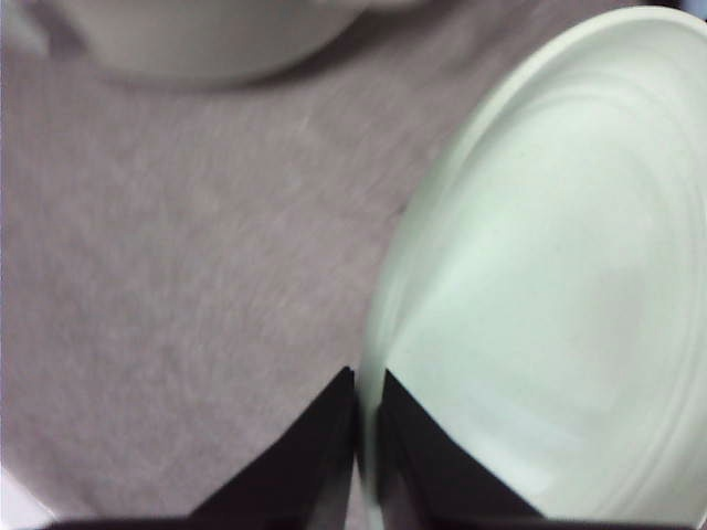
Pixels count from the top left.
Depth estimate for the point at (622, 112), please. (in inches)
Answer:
Estimated at 6.0in.
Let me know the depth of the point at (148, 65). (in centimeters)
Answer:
Around 22.1cm.
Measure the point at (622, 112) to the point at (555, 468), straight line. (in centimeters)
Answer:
About 11.8cm.
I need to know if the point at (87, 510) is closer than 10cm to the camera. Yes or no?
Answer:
No
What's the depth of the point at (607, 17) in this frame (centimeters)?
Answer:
It's 12.8cm away.
